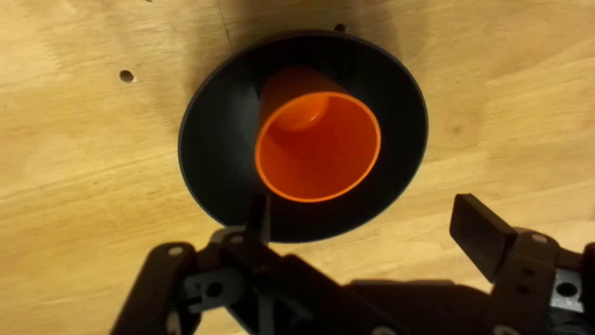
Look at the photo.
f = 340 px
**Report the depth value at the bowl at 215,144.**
26.0 centimeters or so.

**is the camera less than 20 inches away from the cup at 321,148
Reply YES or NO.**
YES

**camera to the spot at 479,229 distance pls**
Roughly 13.7 centimeters from the viewpoint.

